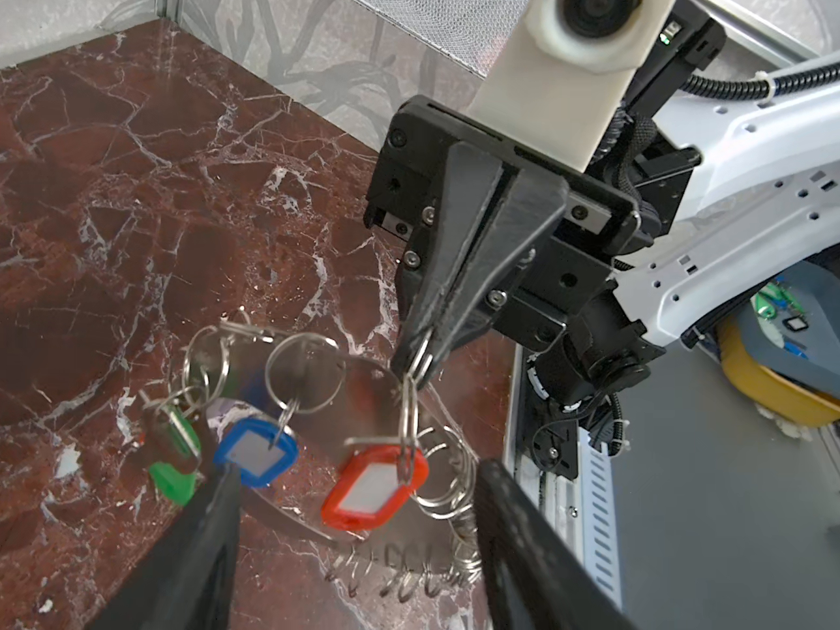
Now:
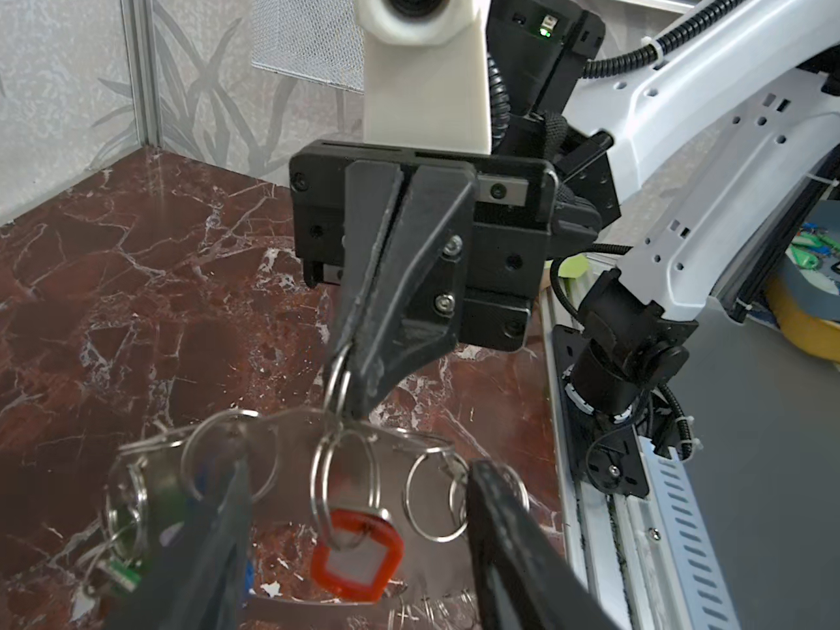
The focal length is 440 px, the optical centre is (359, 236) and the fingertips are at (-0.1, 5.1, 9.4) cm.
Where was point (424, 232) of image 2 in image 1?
[513, 242]
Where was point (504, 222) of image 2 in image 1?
[573, 242]
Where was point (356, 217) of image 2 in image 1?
[453, 204]
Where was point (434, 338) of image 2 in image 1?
[479, 326]
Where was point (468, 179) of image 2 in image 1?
[562, 200]
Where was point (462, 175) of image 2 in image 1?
[558, 195]
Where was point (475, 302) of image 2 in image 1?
[519, 301]
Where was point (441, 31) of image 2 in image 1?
[603, 61]
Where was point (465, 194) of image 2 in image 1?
[557, 215]
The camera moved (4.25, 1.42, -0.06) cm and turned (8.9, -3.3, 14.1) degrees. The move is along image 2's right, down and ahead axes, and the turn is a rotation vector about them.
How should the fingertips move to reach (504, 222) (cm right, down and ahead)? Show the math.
Match in image 1: (573, 242)
Lens distortion: small
Without the rotation = (573, 242) rotated by (-8.9, 3.3, -14.1) degrees = (610, 254)
Parallax in x = 610 - 504 = 106 px
Pixels from centre = 610 - 359 = 251 px
Depth = (focal length × move right - pixels from centre × move ahead) / parallax = (440 × 4.25 - 251 × (-0.06)) / 106 = (1870 - (-15.06)) / 106 = 1885.06 / 106 = 17.8 cm
Right of the camera = (x - centre x) × depth / focal length = (504 - 359) × 17.8 / 440 = 5.9 cm
Down from the camera = (y - centre y) × depth / focal length = (222 - 236) × 17.8 / 440 = -0.6 cm
Offset = (right, down, depth) - fingertips = (5.9, -0.6, 17.8) - (-0.1, 5.1, 9.4) = (6.0, -5.7, 8.4) cm
Between the fingers? no
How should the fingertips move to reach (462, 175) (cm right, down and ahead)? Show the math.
Match in image 1: (558, 195)
Lens distortion: small
Without the rotation = (558, 195) rotated by (-8.9, 3.3, -14.1) degrees = (579, 211)
Parallax in x = 579 - 462 = 117 px
Pixels from centre = 579 - 359 = 220 px
Depth = (focal length × move right - pixels from centre × move ahead) / parallax = (440 × 4.25 - 220 × (-0.06)) / 117 = (1870 - (-13.2)) / 117 = 1883.2 / 117 = 16.1 cm
Right of the camera = (x - centre x) × depth / focal length = (462 - 359) × 16.1 / 440 = 3.8 cm
Down from the camera = (y - centre y) × depth / focal length = (175 - 236) × 16.1 / 440 = -2.2 cm
Offset = (right, down, depth) - fingertips = (3.8, -2.2, 16.1) - (-0.1, 5.1, 9.4) = (3.9, -7.3, 6.7) cm
Between the fingers? no
